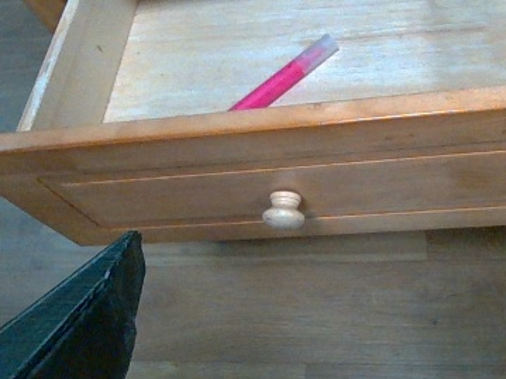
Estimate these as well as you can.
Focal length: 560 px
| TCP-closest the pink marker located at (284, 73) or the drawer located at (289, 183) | the drawer |
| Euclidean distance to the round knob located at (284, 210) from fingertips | 22.4 cm |
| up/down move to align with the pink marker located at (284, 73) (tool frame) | 11.1 cm down |
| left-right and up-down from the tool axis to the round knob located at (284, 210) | 2.7 cm left / 13.6 cm down |
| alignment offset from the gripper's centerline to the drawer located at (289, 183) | 2.4 cm left / 12.2 cm down |
